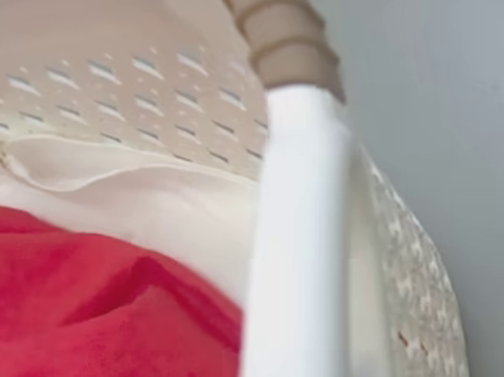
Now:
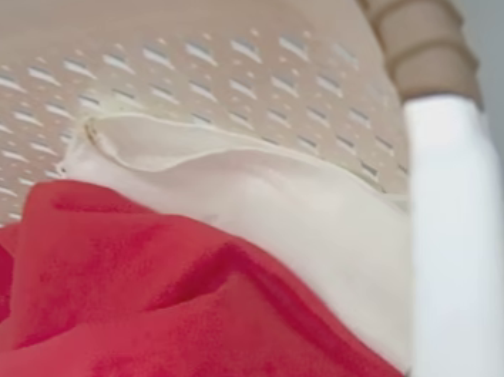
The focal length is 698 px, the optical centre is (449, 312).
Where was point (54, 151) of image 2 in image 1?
out of view
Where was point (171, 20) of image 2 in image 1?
[72, 39]
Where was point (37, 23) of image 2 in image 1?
out of view
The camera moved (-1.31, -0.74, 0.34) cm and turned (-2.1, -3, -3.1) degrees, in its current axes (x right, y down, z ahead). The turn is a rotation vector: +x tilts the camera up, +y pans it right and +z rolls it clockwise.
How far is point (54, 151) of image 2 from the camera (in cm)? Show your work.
Same point in image 1: out of view, so can't triangulate
Estimated depth ≈ 22.7 cm
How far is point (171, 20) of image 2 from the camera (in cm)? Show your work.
Same point in image 1: (72, 39)
Lens distortion: too large to triangulate
Estimated depth ≈ 17.4 cm
